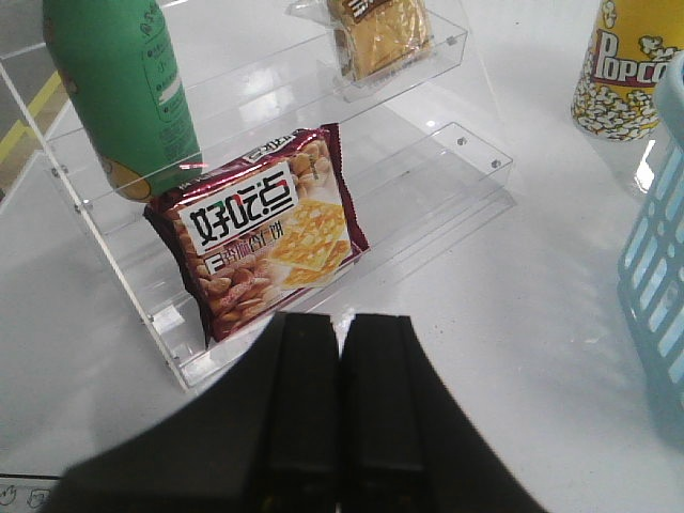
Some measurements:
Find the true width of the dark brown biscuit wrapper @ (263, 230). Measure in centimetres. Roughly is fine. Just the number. 14
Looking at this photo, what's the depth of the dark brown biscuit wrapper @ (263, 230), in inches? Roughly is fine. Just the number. 14
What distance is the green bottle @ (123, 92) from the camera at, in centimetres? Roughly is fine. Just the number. 30
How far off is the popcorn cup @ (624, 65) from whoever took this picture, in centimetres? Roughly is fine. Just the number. 49
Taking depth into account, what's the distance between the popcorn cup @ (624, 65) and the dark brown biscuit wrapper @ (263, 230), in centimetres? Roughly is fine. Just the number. 38
